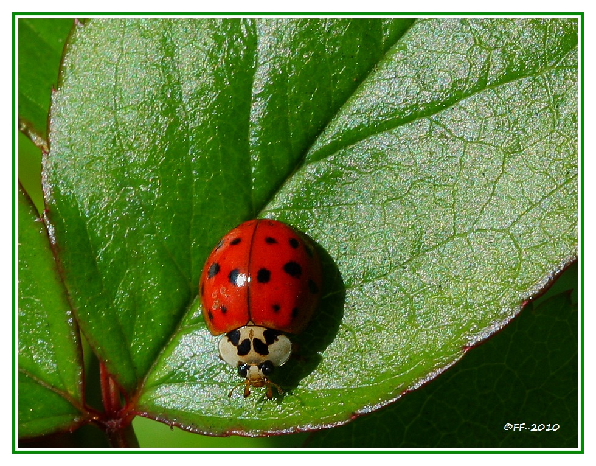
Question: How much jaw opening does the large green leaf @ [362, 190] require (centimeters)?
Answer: Approximately 2.4 centimeters

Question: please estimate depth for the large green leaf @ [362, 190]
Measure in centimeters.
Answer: Approximately 4.0 centimeters

